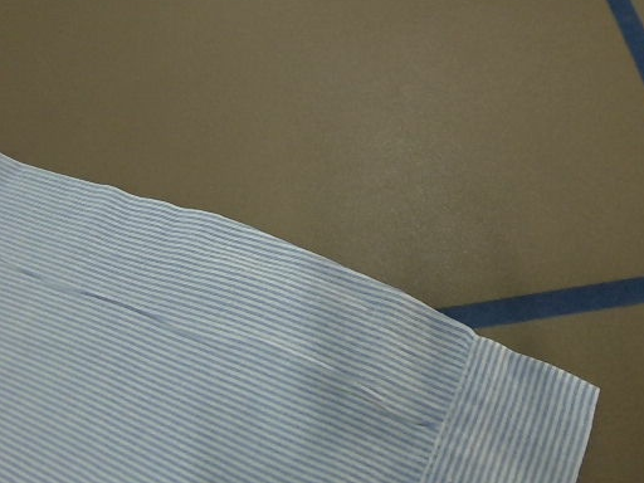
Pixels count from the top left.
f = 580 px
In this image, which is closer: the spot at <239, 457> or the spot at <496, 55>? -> the spot at <239, 457>
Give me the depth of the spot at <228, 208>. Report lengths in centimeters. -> roughly 25.9 centimetres
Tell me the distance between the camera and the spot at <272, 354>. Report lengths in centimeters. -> roughly 21.7 centimetres
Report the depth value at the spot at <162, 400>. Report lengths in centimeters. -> roughly 22.1 centimetres
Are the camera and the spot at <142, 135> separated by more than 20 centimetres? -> yes
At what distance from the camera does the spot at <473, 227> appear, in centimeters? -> roughly 22.7 centimetres
